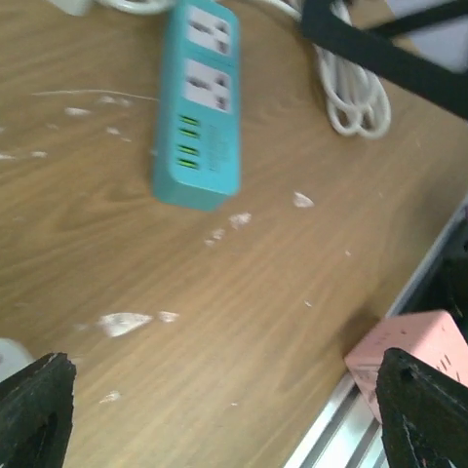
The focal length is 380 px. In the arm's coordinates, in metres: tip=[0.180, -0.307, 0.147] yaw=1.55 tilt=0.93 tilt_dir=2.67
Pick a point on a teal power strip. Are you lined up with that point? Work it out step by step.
Teal power strip: pixel (198, 127)
Where the gripper would land, going straight down: (100, 379)
Error right in the picture ≈ 0.039 m
Error up in the picture ≈ 0.152 m
Picture right, in the arm's axes = (cos(yaw), sin(yaw)) = (cos(1.55), sin(1.55)) = (0.021, 1.000)
Picture up, in the arm's axes = (-sin(yaw), cos(yaw)) = (-1.000, 0.021)
Move = error right × picture right + error up × picture up = 0.039 × (0.021, 1.000) + 0.152 × (-1.000, 0.021) = (-0.151, 0.042) m
New position = tip + move = (0.180, -0.307) + (-0.151, 0.042) = (0.029, -0.265) m
Distance to move = √((-0.151)² + 0.042²) = 0.157 m
Lined up (within 0.02 m)? 0.157 ≥ 0.02, so no
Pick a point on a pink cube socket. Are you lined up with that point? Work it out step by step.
Pink cube socket: pixel (430, 335)
Where the gripper would land, going straight down: (100, 379)
Error right in the picture ≈ 0.200 m
Error up in the picture ≈ 0.024 m
Picture right, in the arm's axes = (cos(yaw), sin(yaw)) = (cos(1.55), sin(1.55)) = (0.021, 1.000)
Picture up, in the arm's axes = (-sin(yaw), cos(yaw)) = (-1.000, 0.021)
Move = error right × picture right + error up × picture up = 0.200 × (0.021, 1.000) + 0.024 × (-1.000, 0.021) = (-0.020, 0.201) m
New position = tip + move = (0.180, -0.307) + (-0.020, 0.201) = (0.160, -0.106) m
Distance to move = √((-0.020)² + 0.201²) = 0.202 m
Lined up (within 0.02 m)? 0.202 ≥ 0.02, so no
